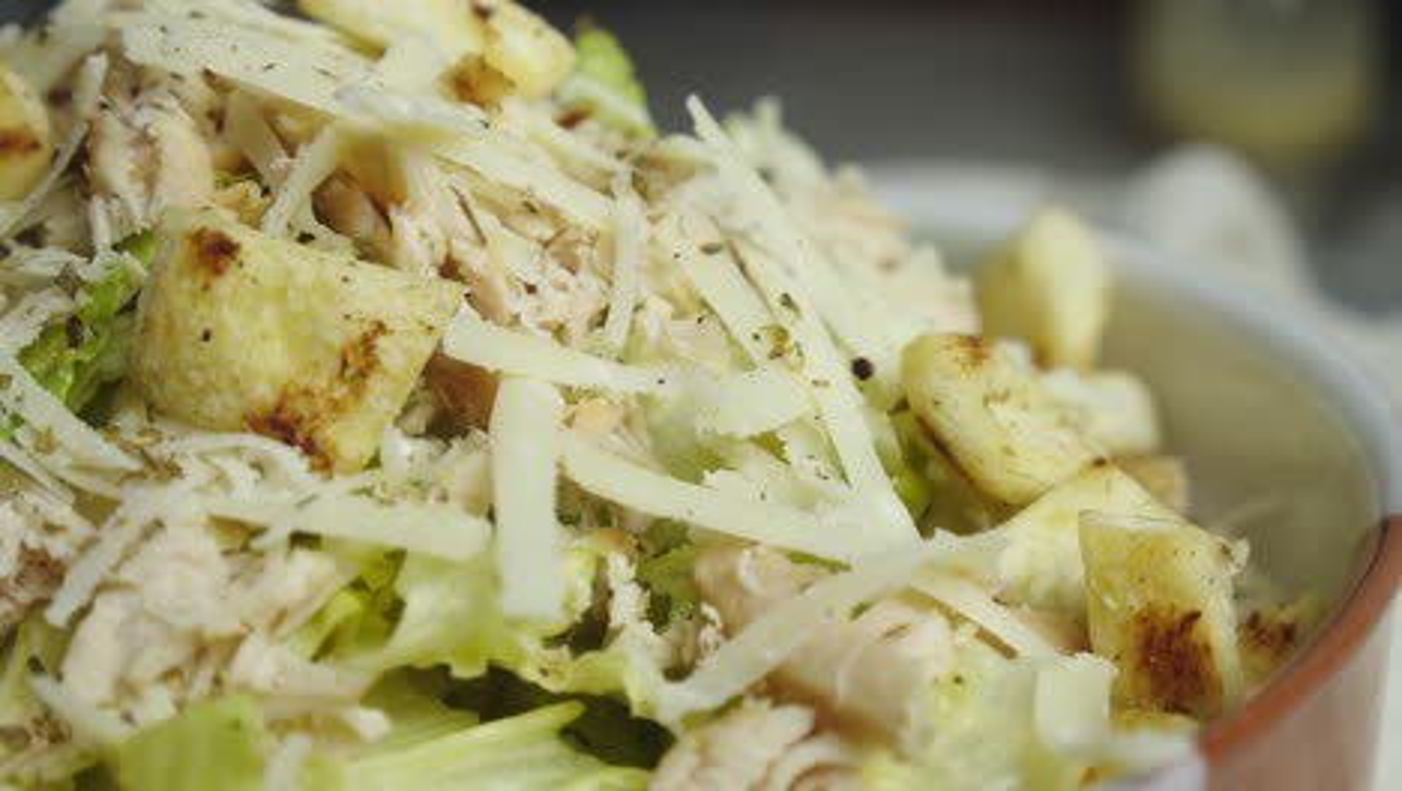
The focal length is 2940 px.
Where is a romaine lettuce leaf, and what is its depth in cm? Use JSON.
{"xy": [85, 343], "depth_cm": 24.9}
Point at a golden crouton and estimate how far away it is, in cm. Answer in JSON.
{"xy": [283, 337], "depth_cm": 24.1}
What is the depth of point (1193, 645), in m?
0.24
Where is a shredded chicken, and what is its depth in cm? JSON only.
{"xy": [196, 624], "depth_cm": 22.7}
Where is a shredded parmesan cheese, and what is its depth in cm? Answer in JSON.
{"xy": [795, 627], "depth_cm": 22.9}
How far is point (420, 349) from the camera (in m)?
0.24
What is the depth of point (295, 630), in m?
0.23
